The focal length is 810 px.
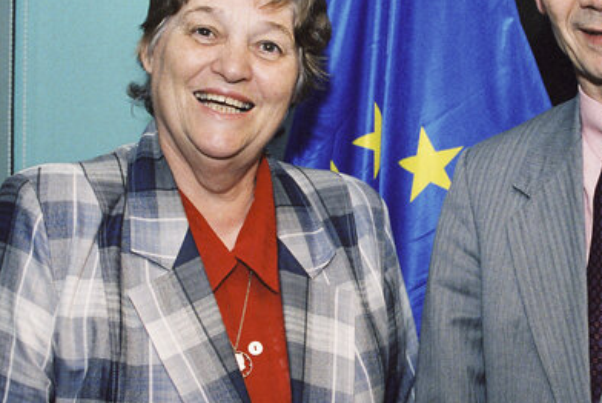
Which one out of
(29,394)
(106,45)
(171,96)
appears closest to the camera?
(29,394)

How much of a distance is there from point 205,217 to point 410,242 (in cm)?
59

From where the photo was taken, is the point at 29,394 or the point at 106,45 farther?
the point at 106,45

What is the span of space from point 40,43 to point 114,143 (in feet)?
1.25

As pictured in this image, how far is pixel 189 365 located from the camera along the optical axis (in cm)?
122

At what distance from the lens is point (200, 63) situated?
137 centimetres

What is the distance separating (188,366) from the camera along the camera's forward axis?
1.22m

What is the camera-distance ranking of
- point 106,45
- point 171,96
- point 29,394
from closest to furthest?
1. point 29,394
2. point 171,96
3. point 106,45

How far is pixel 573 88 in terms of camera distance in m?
2.42

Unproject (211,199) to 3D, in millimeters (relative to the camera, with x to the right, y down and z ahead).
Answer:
(-153, -4, 1419)

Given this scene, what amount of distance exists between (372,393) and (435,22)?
89 centimetres

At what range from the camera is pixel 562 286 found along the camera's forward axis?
1176mm

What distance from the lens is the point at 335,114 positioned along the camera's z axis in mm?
1872

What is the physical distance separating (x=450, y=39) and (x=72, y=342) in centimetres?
108

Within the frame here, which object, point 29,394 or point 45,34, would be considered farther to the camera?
point 45,34

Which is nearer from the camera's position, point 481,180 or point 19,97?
point 481,180

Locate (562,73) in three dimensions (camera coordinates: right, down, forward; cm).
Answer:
(81, -40, 244)

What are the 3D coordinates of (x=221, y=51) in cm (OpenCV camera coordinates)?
(-13, -25, 137)

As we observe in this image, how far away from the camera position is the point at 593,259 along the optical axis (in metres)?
1.18

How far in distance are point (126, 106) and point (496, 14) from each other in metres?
1.08

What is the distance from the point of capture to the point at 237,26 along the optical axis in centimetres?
139

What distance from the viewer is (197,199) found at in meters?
1.41

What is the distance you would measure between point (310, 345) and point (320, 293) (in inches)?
3.8
